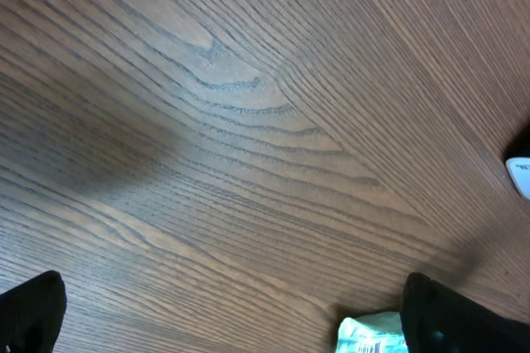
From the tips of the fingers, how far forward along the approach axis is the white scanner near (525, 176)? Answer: ~22 cm.
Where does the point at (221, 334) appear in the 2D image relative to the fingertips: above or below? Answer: Below.
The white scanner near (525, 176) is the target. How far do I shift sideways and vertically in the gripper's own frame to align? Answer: Right 31 cm and down 7 cm.
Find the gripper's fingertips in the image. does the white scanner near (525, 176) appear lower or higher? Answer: Higher.
